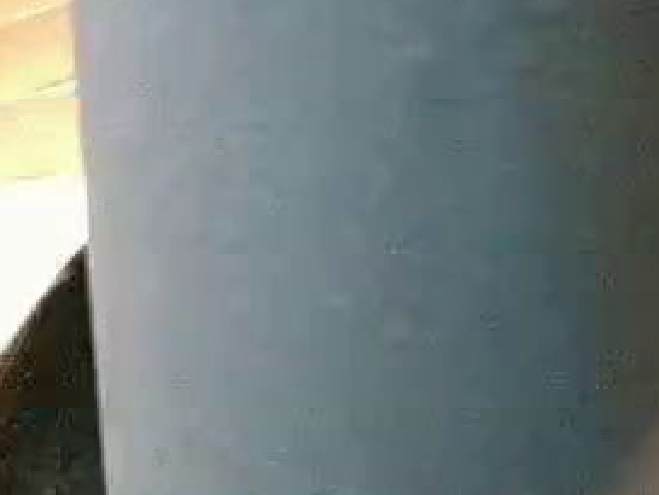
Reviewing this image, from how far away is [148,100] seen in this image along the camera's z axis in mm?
52

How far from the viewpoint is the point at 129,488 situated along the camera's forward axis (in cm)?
6.6

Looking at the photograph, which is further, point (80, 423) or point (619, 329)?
point (80, 423)

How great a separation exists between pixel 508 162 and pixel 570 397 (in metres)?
0.01

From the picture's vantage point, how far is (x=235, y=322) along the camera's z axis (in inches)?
2.17

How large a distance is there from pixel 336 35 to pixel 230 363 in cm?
2.1

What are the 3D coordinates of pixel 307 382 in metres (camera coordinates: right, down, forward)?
(-0.001, 0.008, 0.055)

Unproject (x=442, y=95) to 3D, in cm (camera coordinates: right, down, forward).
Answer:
(0.5, -0.7, 4.6)

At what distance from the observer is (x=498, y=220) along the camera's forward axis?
4.9 centimetres

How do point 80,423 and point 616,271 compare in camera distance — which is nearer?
point 616,271

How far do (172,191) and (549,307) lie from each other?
0.071ft

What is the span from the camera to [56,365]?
0.08 m

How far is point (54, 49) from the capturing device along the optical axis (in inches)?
15.68

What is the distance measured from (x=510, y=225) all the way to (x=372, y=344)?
1.0 cm

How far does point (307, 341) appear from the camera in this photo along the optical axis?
5.4cm

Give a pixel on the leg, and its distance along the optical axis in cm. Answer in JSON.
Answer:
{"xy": [483, 153], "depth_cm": 4.7}

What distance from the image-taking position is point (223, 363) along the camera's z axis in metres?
0.06
